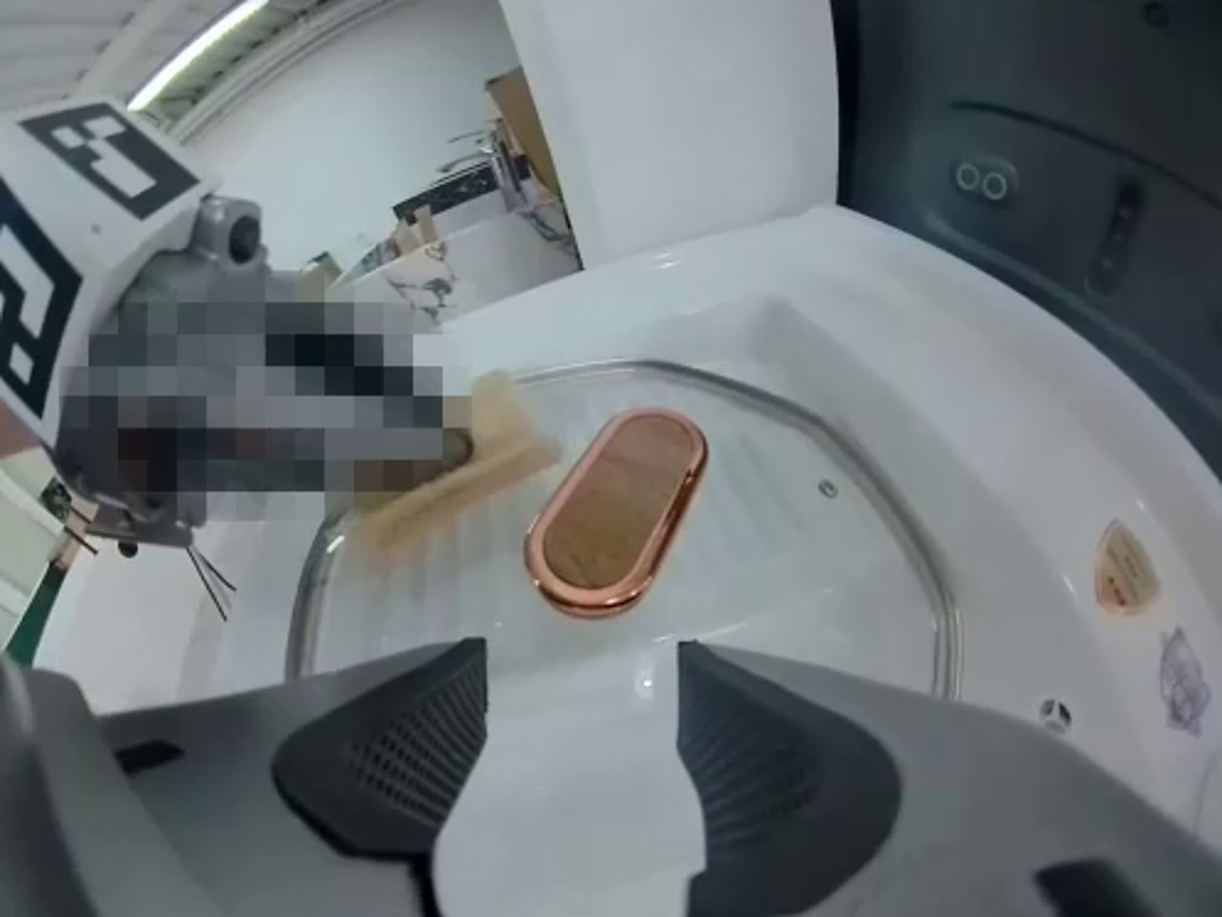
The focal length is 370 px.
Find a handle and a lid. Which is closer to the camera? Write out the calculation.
Handle: at (618, 510), depth: about 10.3 cm
Lid: at (844, 537), depth: about 16.6 cm
Comparison: 10.3 < 16.6
Closer: handle
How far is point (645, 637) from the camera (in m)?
0.158
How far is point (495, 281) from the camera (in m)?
0.582
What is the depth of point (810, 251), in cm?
23.4
